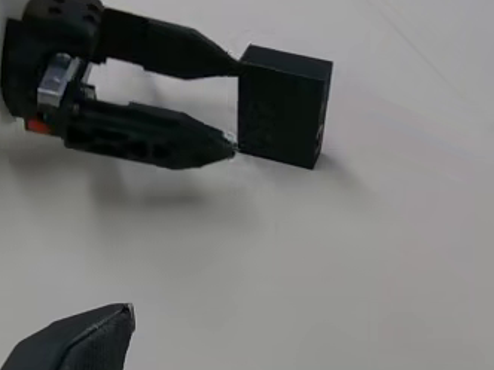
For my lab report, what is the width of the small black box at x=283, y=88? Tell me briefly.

Maybe 4.5 cm.

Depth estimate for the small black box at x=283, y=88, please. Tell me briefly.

Maybe 29.0 cm.

